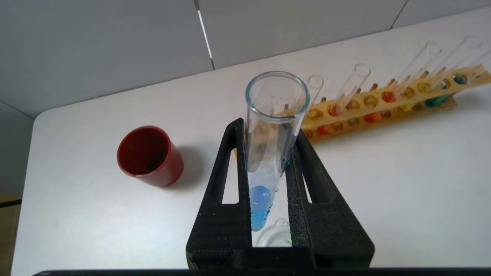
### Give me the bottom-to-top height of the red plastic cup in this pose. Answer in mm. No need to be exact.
93 mm

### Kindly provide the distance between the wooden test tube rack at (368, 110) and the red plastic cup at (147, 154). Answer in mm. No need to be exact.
371 mm

